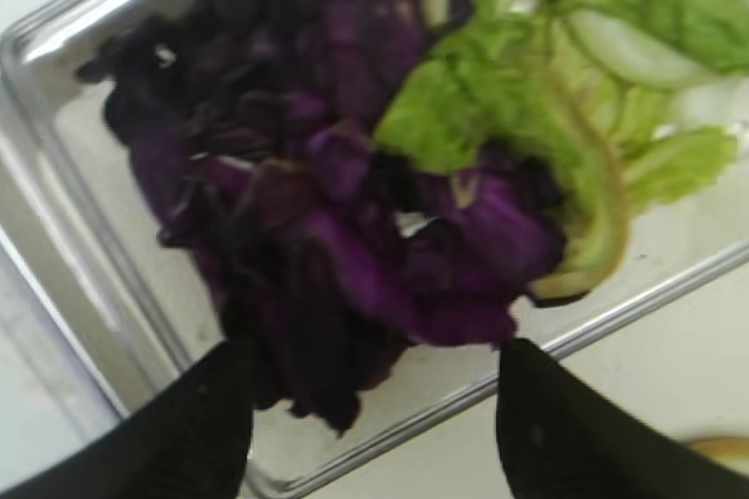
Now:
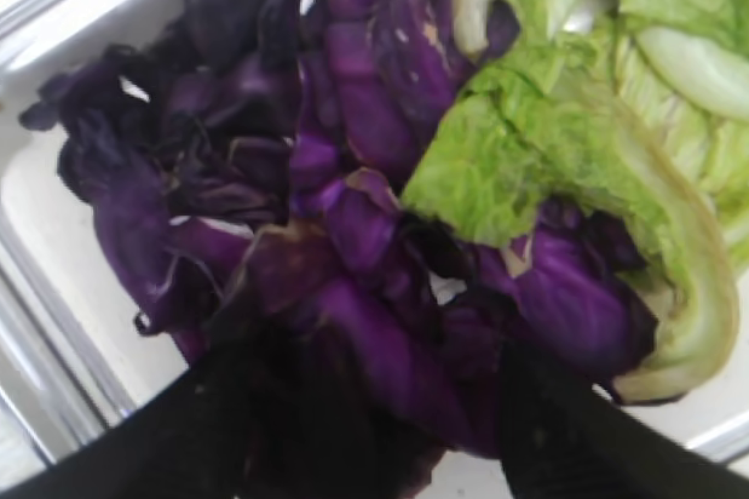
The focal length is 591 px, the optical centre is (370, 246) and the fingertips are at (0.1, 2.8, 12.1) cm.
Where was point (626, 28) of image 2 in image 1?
[559, 10]
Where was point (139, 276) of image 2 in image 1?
[163, 201]
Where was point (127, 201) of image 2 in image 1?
[158, 142]
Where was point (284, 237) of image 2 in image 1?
[281, 169]
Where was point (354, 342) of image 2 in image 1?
[331, 258]
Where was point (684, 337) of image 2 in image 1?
[587, 251]
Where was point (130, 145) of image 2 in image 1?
[162, 98]
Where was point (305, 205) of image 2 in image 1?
[298, 148]
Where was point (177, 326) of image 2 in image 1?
[192, 241]
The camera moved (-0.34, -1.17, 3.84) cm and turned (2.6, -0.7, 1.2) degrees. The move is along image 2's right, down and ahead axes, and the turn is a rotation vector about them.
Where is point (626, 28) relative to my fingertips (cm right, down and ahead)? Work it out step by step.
In image 1: (559, 10)
Lens distortion: small
Without the rotation = (559, 10) rotated by (-2.6, 0.7, -1.2) degrees = (559, 36)
Parallax in x = 559 - 626 = -67 px
Pixels from centre = 559 - 370 = 189 px
Depth = (focal length * move right - pixels from centre * move ahead) / parallax = (591 * (-0.34) - 189 * 3.84) / (-67) = (-200.94 - 725.76) / (-67) = -926.7 / (-67) = 13.8 cm
Right of the camera = (x - centre x) * depth / focal length = (626 - 370) * 13.8 / 591 = 6.0 cm
Down from the camera = (y - centre y) * depth / focal length = (28 - 246) * 13.8 / 591 = -5.1 cm
Offset = (right, down, depth) - fingertips = (6.0, -5.1, 13.8) - (0.1, 2.8, 12.1) = (5.9, -7.9, 1.7) cm
Is that point where the fingertips would close? no
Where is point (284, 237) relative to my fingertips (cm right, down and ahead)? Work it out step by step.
In image 1: (281, 169)
Lens distortion: small
Without the rotation = (281, 169) rotated by (-2.6, 0.7, -1.2) degrees = (287, 198)
Parallax in y = 198 - 237 = -39 px
Pixels from centre = 198 - 246 = -48 px
Depth = (focal length * move down - pixels from centre * move ahead) / parallax = (591 * (-1.17) - (-48) * 3.84) / (-39) = (-691.47 - (-184.32)) / (-39) = -507.15 / (-39) = 13.0 cm
Right of the camera = (x - centre x) * depth / focal length = (284 - 370) * 13.0 / 591 = -1.9 cm
Down from the camera = (y - centre y) * depth / focal length = (237 - 246) * 13.0 / 591 = -0.2 cm
Offset = (right, down, depth) - fingertips = (-1.9, -0.2, 13.0) - (0.1, 2.8, 12.1) = (-2.0, -3.0, 0.9) cm
Is that point where the fingertips would close? no
